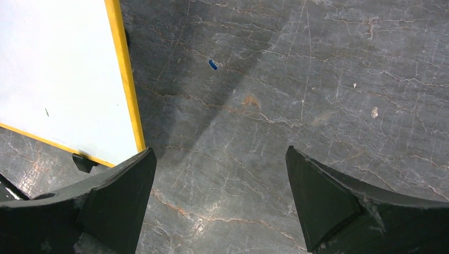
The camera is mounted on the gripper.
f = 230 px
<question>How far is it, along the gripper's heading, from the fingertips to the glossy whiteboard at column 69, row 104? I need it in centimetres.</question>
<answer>5.8 cm or so.</answer>
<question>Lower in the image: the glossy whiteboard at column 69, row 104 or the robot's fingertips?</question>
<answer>The robot's fingertips are lower in the image.</answer>
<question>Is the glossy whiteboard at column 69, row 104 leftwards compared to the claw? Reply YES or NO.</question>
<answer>YES</answer>
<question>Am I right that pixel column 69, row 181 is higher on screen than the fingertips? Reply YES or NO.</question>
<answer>NO.</answer>
